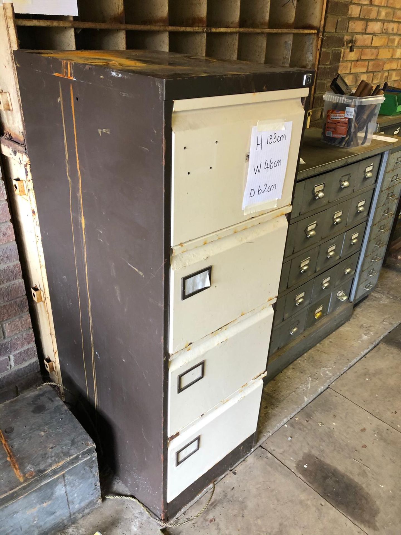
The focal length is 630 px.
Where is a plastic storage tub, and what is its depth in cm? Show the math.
Pixel: (349, 119)
Opposite edges: (322, 132), (384, 100)
Apparent size = √((384 - 322)² + (132 - 100)²) = 70 px
True size ≈ 29.8 cm
Depth = focal length · true size / apparent size = 630 · 29.8 / 70 = 268.2 cm
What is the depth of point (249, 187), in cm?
164.1
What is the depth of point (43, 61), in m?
1.64
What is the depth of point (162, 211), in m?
1.49
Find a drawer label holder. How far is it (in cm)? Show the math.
Pixel: (196, 282)
Opposite edges: (181, 294), (211, 270)
Apparent size = √((211 - 181)² + (294 - 270)²) = 38 px
True size ≈ 10.1 cm
Depth = focal length · true size / apparent size = 630 · 10.1 / 38 = 167.4 cm
